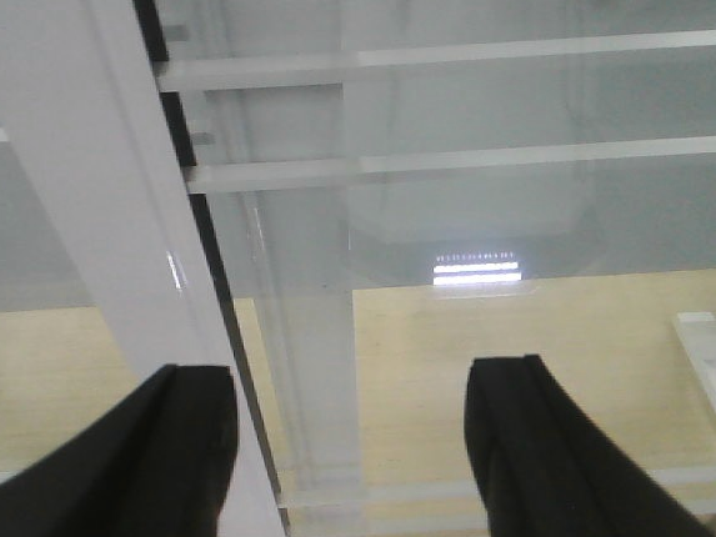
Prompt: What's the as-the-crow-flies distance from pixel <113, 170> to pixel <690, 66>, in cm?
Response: 30.8 cm

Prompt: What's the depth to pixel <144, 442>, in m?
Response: 0.092 m

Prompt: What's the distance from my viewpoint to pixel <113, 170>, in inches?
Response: 13.4 in

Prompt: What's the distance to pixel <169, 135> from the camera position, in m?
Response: 0.333 m

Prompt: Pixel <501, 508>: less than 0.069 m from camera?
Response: no

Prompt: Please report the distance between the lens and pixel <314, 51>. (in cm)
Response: 30.7 cm

